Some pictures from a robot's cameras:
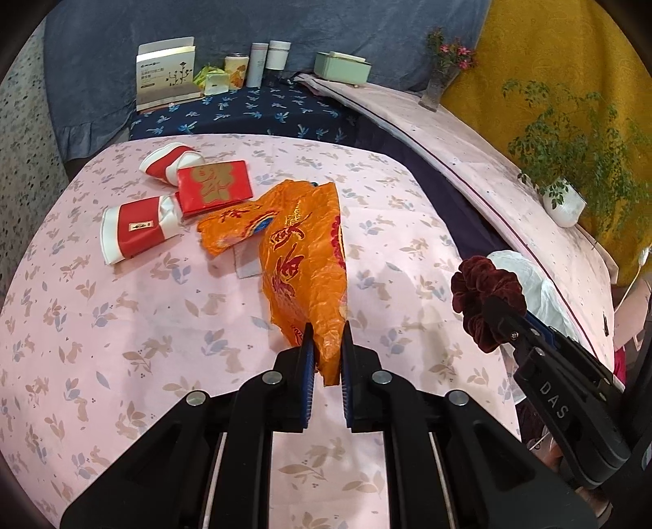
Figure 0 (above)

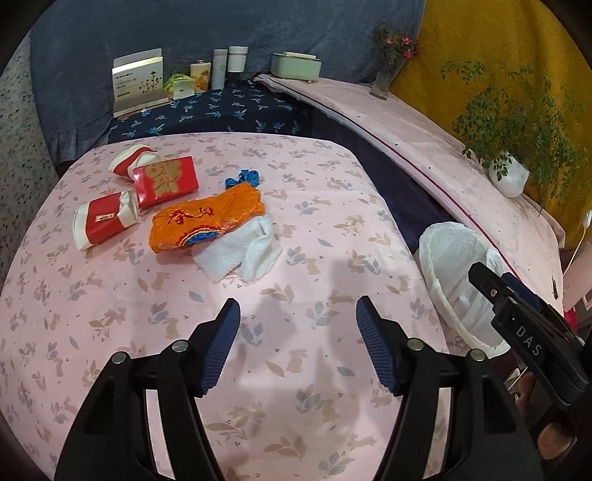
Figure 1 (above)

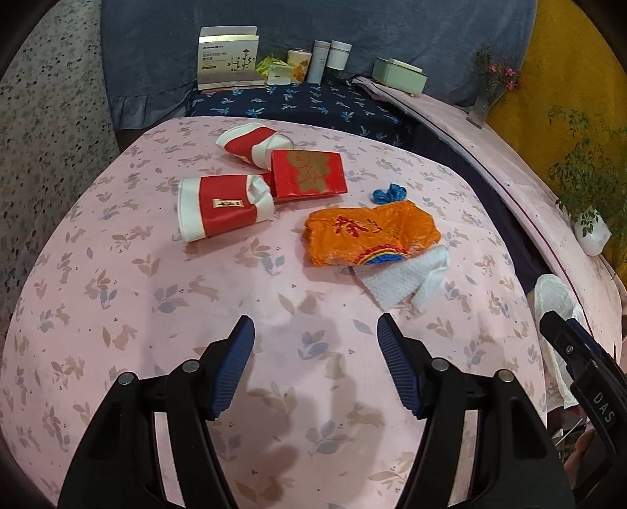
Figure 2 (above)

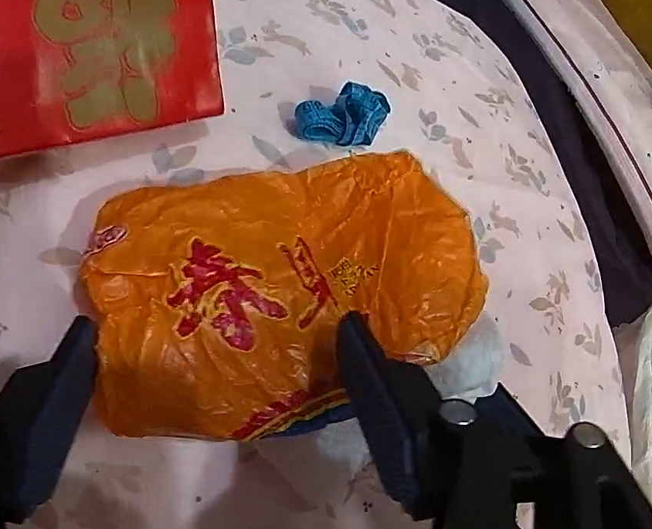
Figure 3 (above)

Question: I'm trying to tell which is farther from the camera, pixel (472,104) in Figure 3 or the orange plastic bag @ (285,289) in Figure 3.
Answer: Pixel (472,104) in Figure 3

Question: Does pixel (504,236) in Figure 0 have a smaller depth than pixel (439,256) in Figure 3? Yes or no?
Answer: No

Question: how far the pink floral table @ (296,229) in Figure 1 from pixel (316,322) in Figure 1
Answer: 12.2 cm

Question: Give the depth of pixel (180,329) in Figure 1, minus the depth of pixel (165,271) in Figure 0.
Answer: -3.0 cm

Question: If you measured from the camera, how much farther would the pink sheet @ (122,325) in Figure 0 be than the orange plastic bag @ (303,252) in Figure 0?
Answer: 4.0 cm

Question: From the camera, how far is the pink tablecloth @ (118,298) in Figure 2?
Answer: 16.1 cm

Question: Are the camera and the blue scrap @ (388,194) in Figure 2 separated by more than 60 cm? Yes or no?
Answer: No

